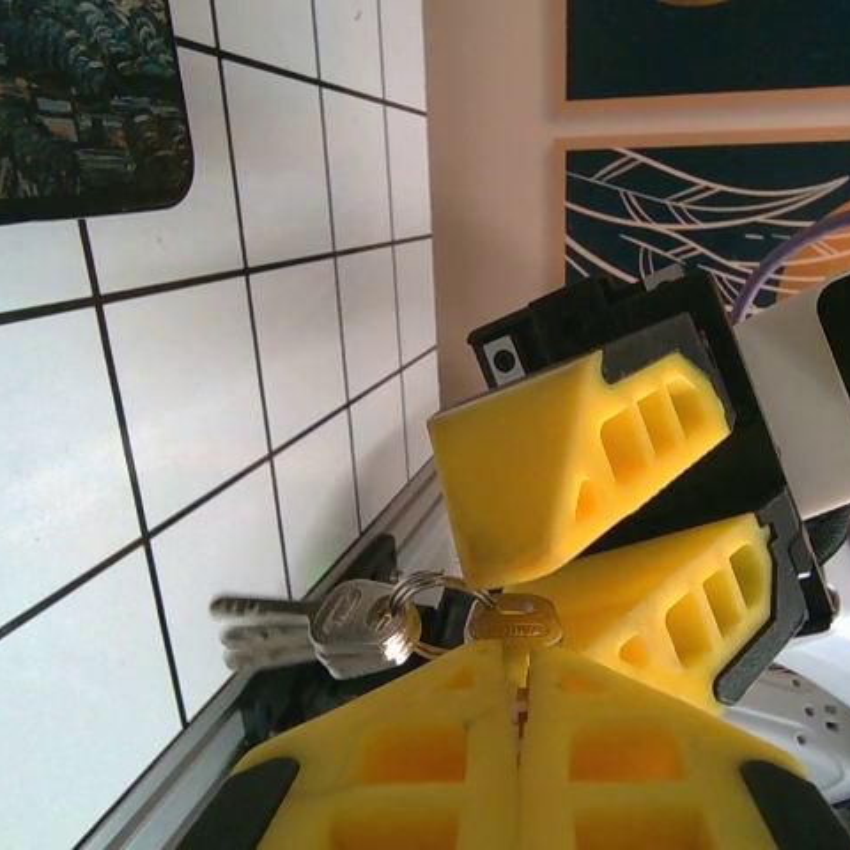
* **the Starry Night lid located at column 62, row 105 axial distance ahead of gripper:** 9.0 cm
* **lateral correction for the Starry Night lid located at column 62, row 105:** Left: 9.3 cm
